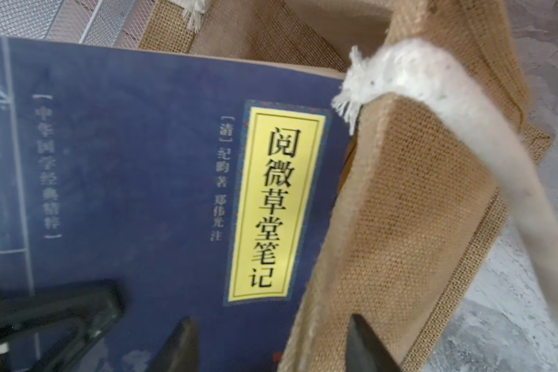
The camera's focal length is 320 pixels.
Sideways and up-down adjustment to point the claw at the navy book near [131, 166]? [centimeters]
left: 5.2 centimeters, then up: 3.3 centimeters
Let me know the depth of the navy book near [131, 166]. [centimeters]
11.4 centimeters
